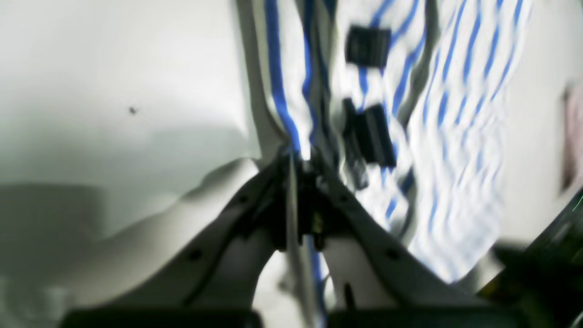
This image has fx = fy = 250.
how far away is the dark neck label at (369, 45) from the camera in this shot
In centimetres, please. Along the camera's viewing axis, the dark neck label at (369, 45) is 14.1 cm out.
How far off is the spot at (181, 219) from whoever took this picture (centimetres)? The spot at (181, 219) lies at roughly 11.9 cm from the camera.
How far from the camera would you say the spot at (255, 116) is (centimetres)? The spot at (255, 116) sits 12.9 cm from the camera.
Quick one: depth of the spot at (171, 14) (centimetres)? The spot at (171, 14) lies at roughly 10.3 cm from the camera.
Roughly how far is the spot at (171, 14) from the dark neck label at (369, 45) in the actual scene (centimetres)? Straight-line distance, the spot at (171, 14) to the dark neck label at (369, 45): 10.2 cm.
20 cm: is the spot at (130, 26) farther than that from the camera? No
